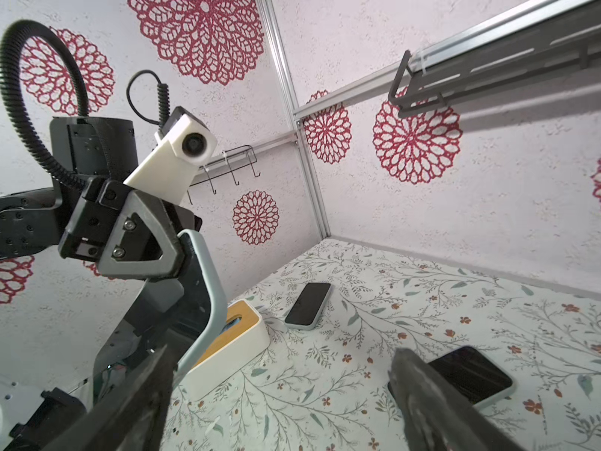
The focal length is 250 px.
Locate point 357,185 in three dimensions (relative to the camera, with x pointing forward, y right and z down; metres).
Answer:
(0.793, 0.175, -0.118)

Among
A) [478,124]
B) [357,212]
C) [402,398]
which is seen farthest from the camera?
[357,212]

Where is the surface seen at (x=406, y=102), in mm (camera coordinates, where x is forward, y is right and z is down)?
(477, 195, -213)

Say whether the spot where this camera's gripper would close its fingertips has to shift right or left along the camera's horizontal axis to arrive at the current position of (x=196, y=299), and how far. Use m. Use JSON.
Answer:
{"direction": "left", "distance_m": 0.057}

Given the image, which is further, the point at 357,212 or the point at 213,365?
the point at 357,212

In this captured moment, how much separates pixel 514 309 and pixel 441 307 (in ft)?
0.35

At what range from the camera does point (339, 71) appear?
0.68 meters

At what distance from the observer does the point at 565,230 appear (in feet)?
1.56

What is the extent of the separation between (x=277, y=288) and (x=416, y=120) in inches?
21.03

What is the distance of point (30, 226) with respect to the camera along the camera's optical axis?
0.730 feet

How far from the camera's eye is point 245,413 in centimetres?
41.6

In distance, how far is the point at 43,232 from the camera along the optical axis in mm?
223

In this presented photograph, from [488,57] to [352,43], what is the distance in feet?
1.04

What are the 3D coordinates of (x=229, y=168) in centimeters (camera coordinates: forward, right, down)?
(74.3, -21.6, -16.1)

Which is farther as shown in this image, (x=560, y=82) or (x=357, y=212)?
(x=357, y=212)

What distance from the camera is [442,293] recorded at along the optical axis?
0.53 m

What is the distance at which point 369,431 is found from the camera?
13.68 inches

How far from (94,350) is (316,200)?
0.78m

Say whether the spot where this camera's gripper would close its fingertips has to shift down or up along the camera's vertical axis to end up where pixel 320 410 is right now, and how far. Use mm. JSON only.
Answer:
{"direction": "down", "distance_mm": 211}

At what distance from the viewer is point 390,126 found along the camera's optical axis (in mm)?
641

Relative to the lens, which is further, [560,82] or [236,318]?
[236,318]

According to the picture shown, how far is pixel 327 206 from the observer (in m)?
0.94

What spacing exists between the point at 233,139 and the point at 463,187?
618 millimetres

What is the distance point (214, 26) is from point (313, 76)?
311 mm

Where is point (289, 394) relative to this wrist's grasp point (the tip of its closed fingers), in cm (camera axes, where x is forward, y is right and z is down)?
(32.9, -1.4, 21.3)

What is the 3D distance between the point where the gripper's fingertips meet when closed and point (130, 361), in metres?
0.14

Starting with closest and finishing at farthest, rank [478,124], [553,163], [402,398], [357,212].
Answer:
[402,398] → [553,163] → [478,124] → [357,212]
